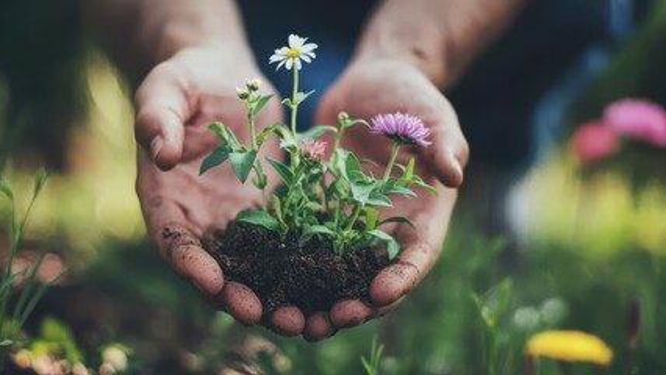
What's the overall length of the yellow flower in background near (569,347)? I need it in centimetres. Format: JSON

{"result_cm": 4.5}

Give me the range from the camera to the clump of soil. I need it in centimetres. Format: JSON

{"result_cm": 74.3}

